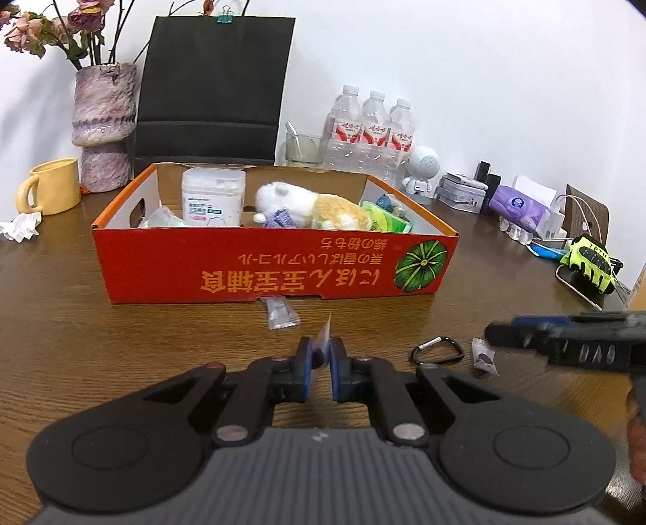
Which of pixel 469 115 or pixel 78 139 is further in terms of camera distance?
pixel 469 115

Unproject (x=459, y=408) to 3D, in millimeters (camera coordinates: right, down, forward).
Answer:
(35, 35, 65)

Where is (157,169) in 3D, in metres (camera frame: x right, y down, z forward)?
(-0.230, -0.141, 0.359)

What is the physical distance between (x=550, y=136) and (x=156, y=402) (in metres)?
1.17

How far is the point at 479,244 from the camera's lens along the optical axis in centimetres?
50.0

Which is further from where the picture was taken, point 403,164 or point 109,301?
point 403,164

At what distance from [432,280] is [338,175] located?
0.23 meters

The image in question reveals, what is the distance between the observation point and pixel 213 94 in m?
0.42

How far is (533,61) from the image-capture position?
578 mm

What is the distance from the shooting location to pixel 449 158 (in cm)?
70.7

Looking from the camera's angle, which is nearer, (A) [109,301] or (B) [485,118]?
(A) [109,301]

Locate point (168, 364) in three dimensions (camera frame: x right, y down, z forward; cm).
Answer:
(-10.5, 6.3, 18.0)

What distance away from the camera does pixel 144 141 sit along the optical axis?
0.42 metres

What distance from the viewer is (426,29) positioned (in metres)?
0.51

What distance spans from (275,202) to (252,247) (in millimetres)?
110

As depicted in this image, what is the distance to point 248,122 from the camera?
1.493 ft

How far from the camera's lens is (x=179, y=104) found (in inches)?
16.11

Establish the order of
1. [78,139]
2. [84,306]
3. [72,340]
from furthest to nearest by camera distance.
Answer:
[78,139], [84,306], [72,340]

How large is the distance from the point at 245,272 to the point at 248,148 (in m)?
0.33

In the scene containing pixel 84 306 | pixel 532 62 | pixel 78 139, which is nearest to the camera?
pixel 84 306

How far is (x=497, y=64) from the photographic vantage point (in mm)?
576

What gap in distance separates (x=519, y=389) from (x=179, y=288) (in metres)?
0.30

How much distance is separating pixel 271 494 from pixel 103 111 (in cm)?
57.4
